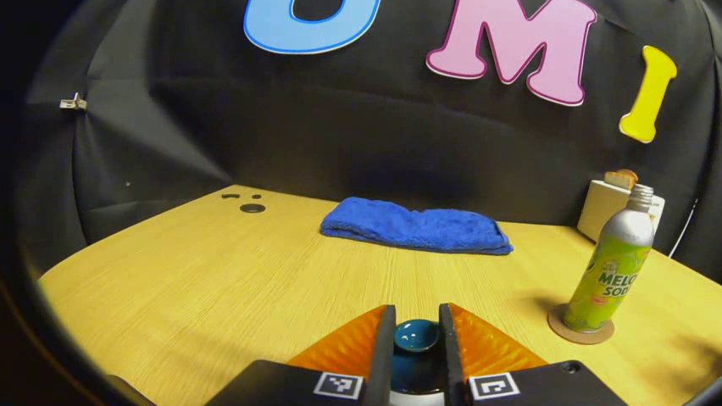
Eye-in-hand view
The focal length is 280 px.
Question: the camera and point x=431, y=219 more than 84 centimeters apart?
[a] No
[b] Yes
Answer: a

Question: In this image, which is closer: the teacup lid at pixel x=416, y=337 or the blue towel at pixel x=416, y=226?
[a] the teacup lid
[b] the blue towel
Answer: a

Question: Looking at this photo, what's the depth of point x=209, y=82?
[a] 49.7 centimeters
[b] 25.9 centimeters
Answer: a

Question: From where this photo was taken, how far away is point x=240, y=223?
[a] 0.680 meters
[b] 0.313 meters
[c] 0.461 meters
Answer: c

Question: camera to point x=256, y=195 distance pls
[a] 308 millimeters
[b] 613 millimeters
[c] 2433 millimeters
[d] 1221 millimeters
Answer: b

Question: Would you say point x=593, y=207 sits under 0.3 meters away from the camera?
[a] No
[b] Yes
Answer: a

